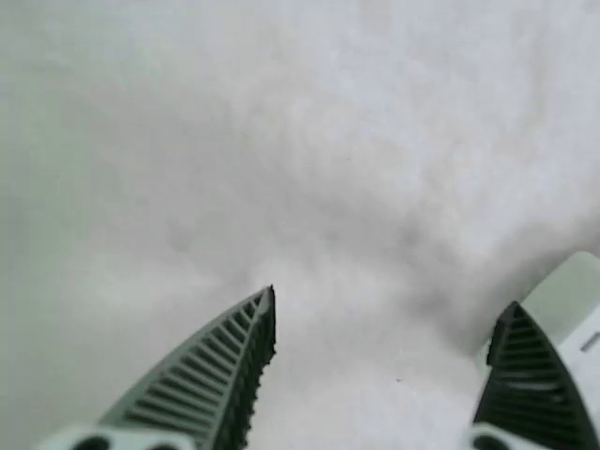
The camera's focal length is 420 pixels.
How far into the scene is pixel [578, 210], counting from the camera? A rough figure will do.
About 12 cm
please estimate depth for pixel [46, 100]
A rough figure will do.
About 12 cm
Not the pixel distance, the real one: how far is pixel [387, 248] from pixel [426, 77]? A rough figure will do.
About 5 cm
